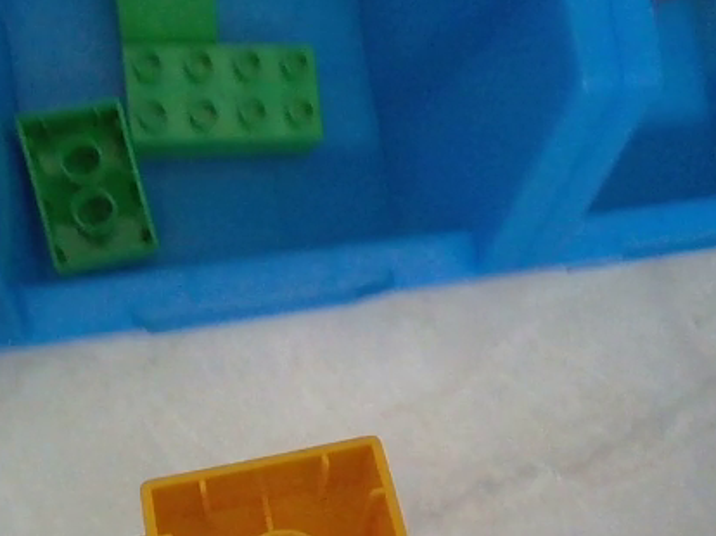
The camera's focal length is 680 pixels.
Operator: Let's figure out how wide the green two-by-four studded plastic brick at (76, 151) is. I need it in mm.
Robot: About 31 mm
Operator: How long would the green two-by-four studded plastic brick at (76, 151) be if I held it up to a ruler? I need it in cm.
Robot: About 4.8 cm
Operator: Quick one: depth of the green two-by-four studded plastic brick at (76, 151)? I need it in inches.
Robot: About 8.2 in
